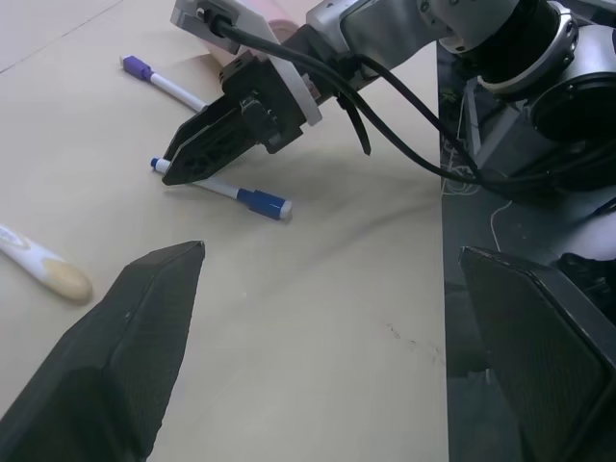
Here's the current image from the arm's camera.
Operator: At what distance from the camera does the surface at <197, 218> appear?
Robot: 25.5 cm
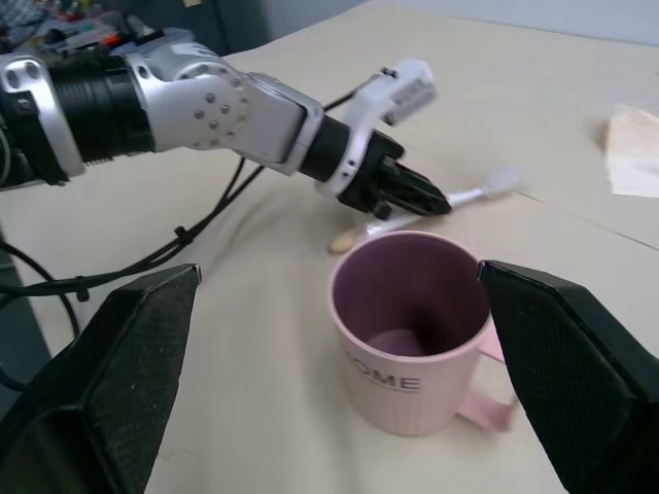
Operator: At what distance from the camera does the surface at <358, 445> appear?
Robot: 25.1 cm
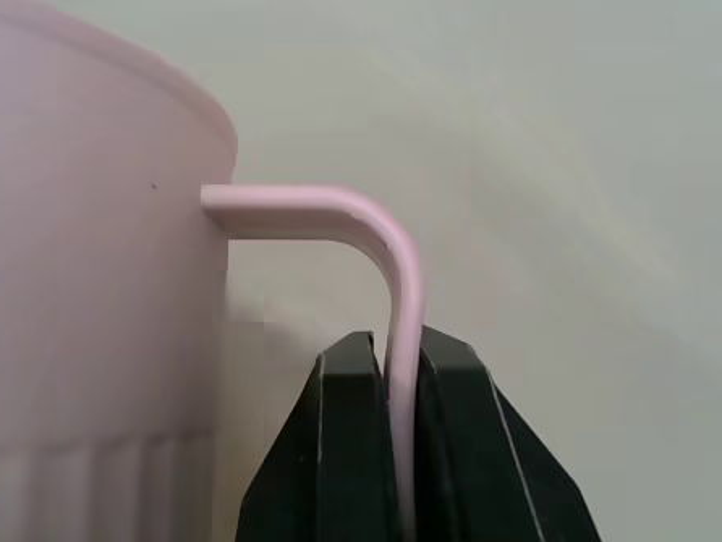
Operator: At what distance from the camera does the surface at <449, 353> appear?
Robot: 7.5 cm
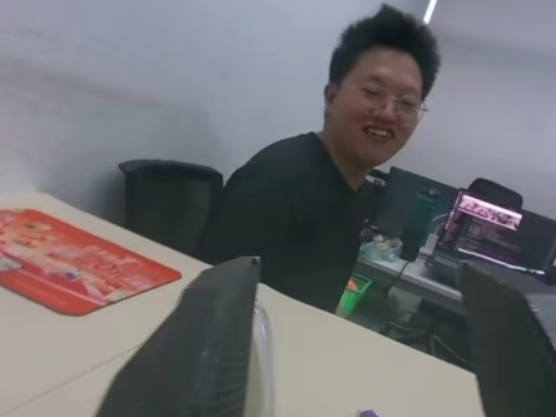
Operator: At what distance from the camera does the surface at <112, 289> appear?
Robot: 55.1 cm
